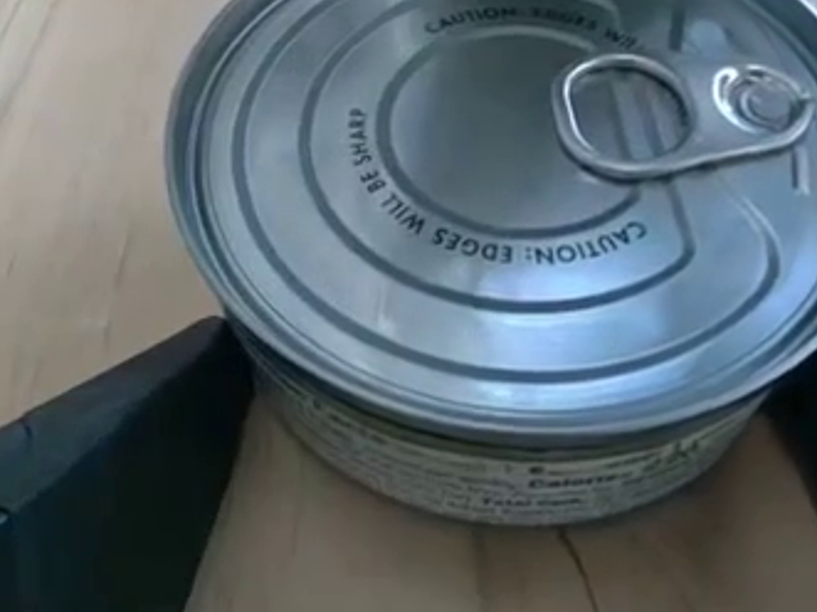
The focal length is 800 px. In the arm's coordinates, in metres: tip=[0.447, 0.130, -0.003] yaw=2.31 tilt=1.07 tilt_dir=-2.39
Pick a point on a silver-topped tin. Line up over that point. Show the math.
Silver-topped tin: at (529, 164)
Where the gripper would land: (527, 348)
Gap right in the image ~ -0.002 m
Gap up in the image ~ 0.004 m
Image right, in the arm's axes = (cos(yaw), sin(yaw)) = (cos(2.31), sin(2.31)) = (-0.674, 0.739)
Image up, in the arm's axes = (-sin(yaw), cos(yaw)) = (-0.739, -0.674)
Move = gap right * image right + gap up * image up = -0.002 * (-0.674, 0.739) + 0.004 * (-0.739, -0.674) = (-0.002, -0.004) m
Target = tip + move = (0.447, 0.130) + (-0.002, -0.004) = (0.445, 0.126) m
Distance to move = sqrt((-0.002)**2 + (-0.004)**2) = 0.004 m
Lined up before the move (within 0.02 m)? 0.004 < 0.02, so yes
